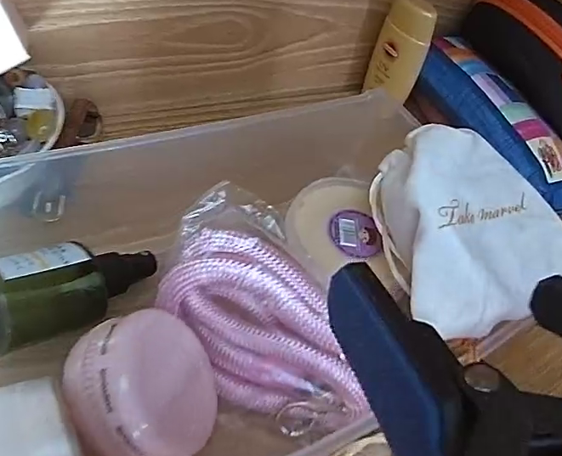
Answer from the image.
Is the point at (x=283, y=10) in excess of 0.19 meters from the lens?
yes
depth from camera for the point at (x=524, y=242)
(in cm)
approximately 21.8 centimeters
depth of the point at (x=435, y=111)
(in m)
approximately 0.403 meters
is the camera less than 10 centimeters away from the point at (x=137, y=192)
no
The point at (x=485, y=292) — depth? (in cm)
approximately 19.4 centimeters
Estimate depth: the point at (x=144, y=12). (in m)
approximately 0.298 meters
